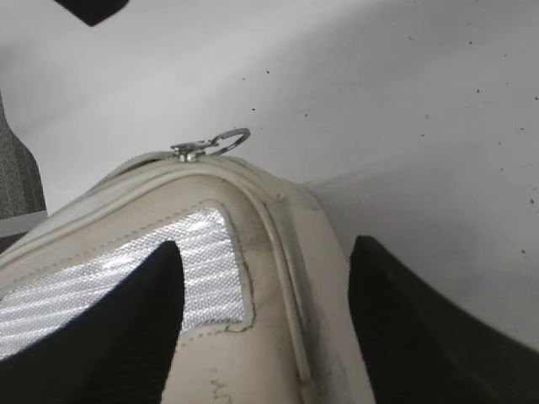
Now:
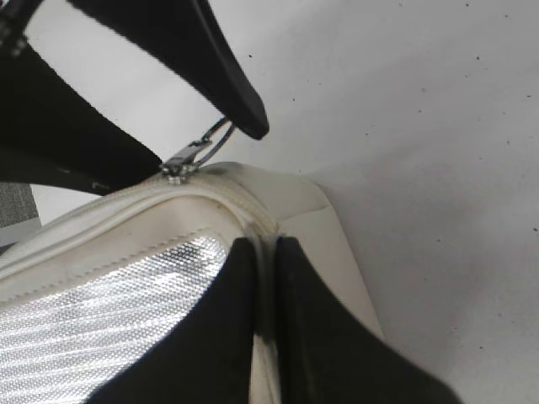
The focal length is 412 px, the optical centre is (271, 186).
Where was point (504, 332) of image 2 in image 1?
hidden
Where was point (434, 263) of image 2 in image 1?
[421, 267]
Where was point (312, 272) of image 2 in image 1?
on the gripper
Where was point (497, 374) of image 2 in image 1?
hidden
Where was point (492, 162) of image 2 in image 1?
[478, 175]
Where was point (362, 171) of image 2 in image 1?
[357, 177]
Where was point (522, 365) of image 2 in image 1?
hidden
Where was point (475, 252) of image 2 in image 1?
[459, 259]
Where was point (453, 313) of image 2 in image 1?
hidden
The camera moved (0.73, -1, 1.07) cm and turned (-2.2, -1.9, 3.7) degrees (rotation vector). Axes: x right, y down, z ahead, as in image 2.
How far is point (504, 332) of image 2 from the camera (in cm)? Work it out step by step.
Match in image 1: hidden, so can't triangulate
Estimated depth ≈ 21.0 cm
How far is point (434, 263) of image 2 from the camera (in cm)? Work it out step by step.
Match in image 1: (421, 267)
Lens distortion: small
With the camera's turn undone = (421, 267) rotated by (2.2, 1.9, -3.7) degrees = (440, 241)
Disparity in y = 241 - 263 = -22 px
Pixels from centre = 241 - 186 = 55 px
Depth = (focal length · move down - pixels from centre · move ahead) / disparity = (412 · (-1) - 55 · 1.07) / (-22) = (-412 - 58.85) / (-22) = -470.85 / (-22) = 21.4 cm
